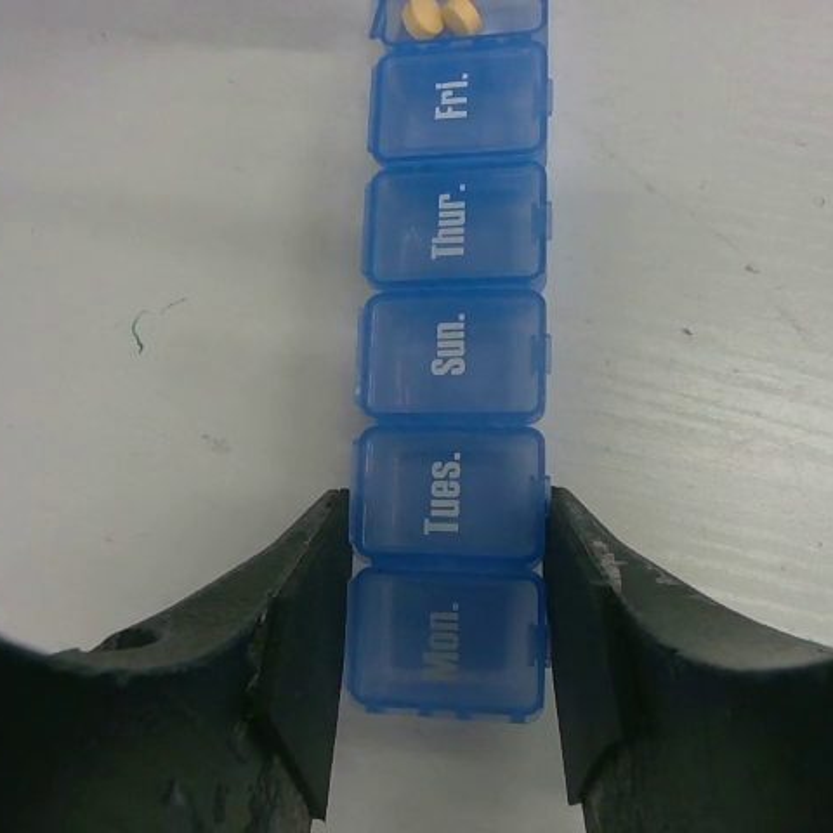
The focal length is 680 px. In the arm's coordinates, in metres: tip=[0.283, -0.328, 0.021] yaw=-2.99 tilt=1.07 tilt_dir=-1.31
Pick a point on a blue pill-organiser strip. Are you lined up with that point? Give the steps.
Blue pill-organiser strip: at (445, 642)
Spot straight below the gripper: (447, 502)
Gap right in the picture: about 0.002 m
Gap up in the picture: about -0.029 m
Picture right, in the arm's axes = (cos(yaw), sin(yaw)) = (cos(-2.99), sin(-2.99)) = (-0.989, -0.151)
Picture up, in the arm's axes = (-sin(yaw), cos(yaw)) = (0.151, -0.989)
Move = gap right * picture right + gap up * picture up = 0.002 * (-0.989, -0.151) + (-0.029) * (0.151, -0.989) = (-0.006, 0.028) m
New position = tip + move = (0.283, -0.328) + (-0.006, 0.028) = (0.277, -0.300) m
Length of the move = sqrt((-0.006)^2 + 0.028^2) = 0.029 m
Lined up (within 0.02 m)? 0.029 >= 0.02, so no
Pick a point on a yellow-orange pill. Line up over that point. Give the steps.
Yellow-orange pill: at (460, 25)
Spot straight below the gripper: (447, 502)
Gap right in the picture: about 0.006 m
Gap up in the picture: about 0.107 m
Picture right, in the arm's axes = (cos(yaw), sin(yaw)) = (cos(-2.99), sin(-2.99)) = (-0.989, -0.151)
Picture up, in the arm's axes = (-sin(yaw), cos(yaw)) = (0.151, -0.989)
Move = gap right * picture right + gap up * picture up = 0.006 * (-0.989, -0.151) + 0.107 * (0.151, -0.989) = (0.010, -0.107) m
New position = tip + move = (0.283, -0.328) + (0.010, -0.107) = (0.293, -0.435) m
Length of the move = sqrt(0.010^2 + (-0.107)^2) = 0.107 m
Lined up to begin with (within 0.02 m)? 0.107 >= 0.02, so no
